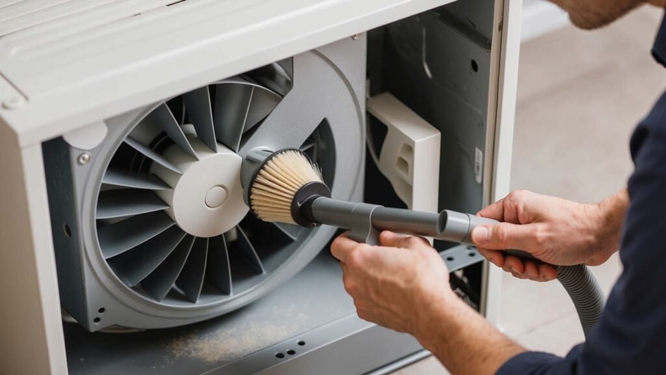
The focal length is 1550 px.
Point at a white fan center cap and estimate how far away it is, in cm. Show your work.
Location: (203, 189)
Edge pixels: (189, 139), (221, 234)
Size in pixels = sqrt((221 - 189)^2 + (234 - 139)^2) = 100 px
Real size ≈ 10.9 cm
Distance from the camera = focal length * real size / size in pixels = 1550 * 10.9 / 100 = 168.9 cm
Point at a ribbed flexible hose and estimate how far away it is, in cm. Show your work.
Location: (583, 293)
Edge pixels: (571, 265), (595, 323)
Size in pixels = sqrt((595 - 571)^2 + (323 - 265)^2) = 63 px
Real size ≈ 7.0 cm
Distance from the camera = focal length * real size / size in pixels = 1550 * 7.0 / 63 = 172.2 cm
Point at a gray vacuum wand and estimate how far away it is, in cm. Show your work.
Location: (445, 231)
Edge pixels: (307, 202), (603, 295)
Size in pixels = sqrt((603 - 307)^2 + (295 - 202)^2) = 310 px
Real size ≈ 33.2 cm
Distance from the camera = focal length * real size / size in pixels = 1550 * 33.2 / 310 = 166.0 cm
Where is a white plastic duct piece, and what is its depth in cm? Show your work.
Location: (408, 153)
Edge pixels: (387, 92), (429, 211)
Size in pixels = sqrt((429 - 387)^2 + (211 - 92)^2) = 126 px
Real size ≈ 15.1 cm
Distance from the camera = focal length * real size / size in pixels = 1550 * 15.1 / 126 = 185.8 cm
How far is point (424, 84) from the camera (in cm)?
192.0
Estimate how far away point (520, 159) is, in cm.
238.2
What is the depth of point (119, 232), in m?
1.719
